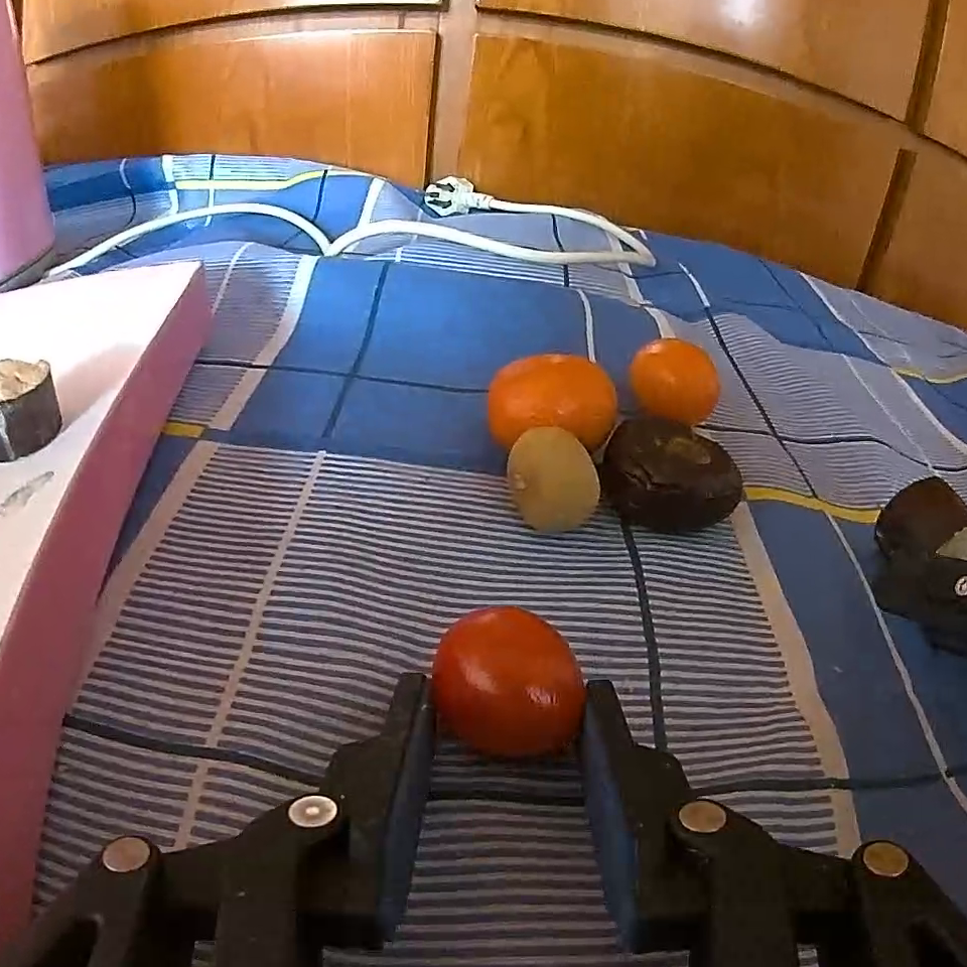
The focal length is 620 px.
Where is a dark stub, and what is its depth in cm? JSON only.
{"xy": [12, 409], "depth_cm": 14.9}
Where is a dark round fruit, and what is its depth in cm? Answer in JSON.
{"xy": [672, 474], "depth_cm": 17.4}
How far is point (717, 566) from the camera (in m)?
0.175
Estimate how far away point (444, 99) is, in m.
0.381
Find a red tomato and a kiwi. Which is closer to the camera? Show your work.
Red tomato: pixel (508, 681), depth ~ 11.0 cm
Kiwi: pixel (553, 477), depth ~ 16.4 cm
Comparison: 11.0 < 16.4
Closer: red tomato
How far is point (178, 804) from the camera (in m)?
0.099
